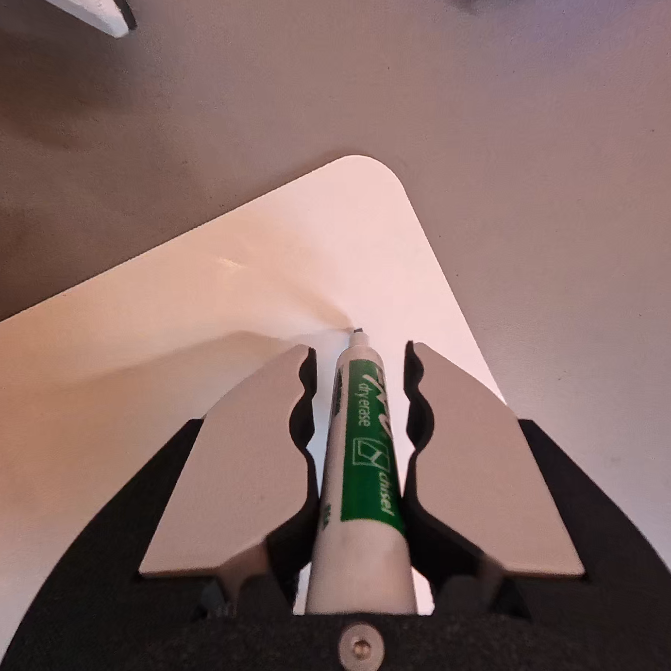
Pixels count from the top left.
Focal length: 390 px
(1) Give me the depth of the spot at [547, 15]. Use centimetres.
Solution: 18.5 cm
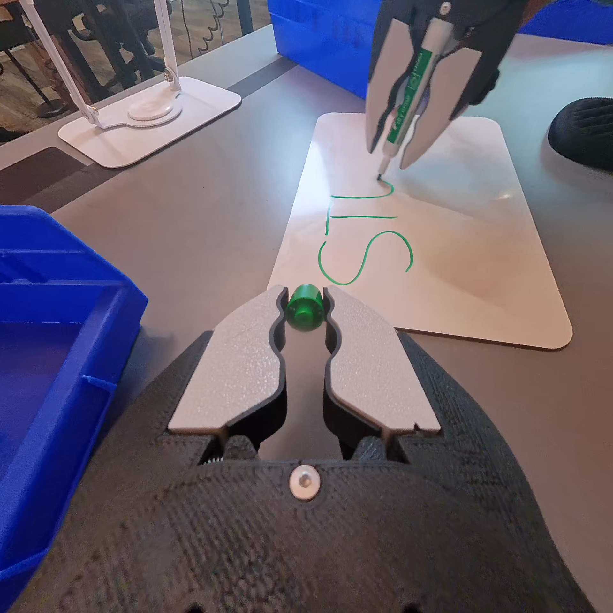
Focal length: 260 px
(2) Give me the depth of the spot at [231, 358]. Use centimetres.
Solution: 8.3 cm
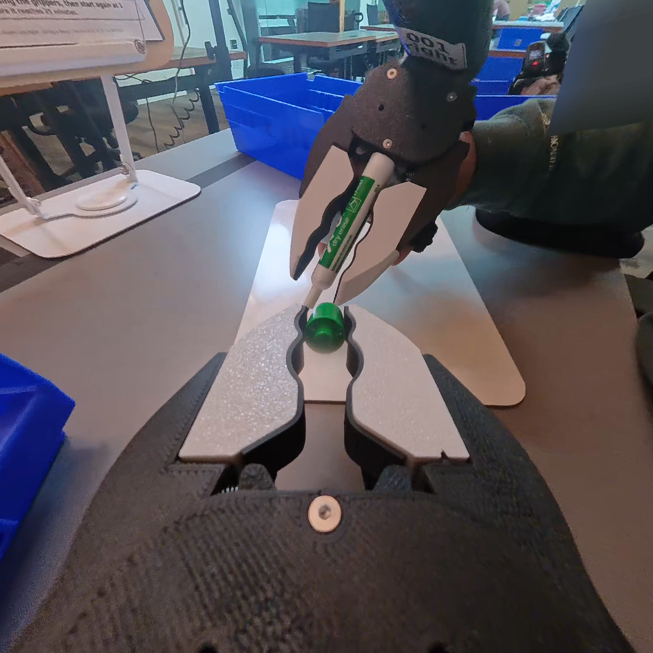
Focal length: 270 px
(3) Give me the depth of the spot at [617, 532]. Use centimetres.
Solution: 15.1 cm
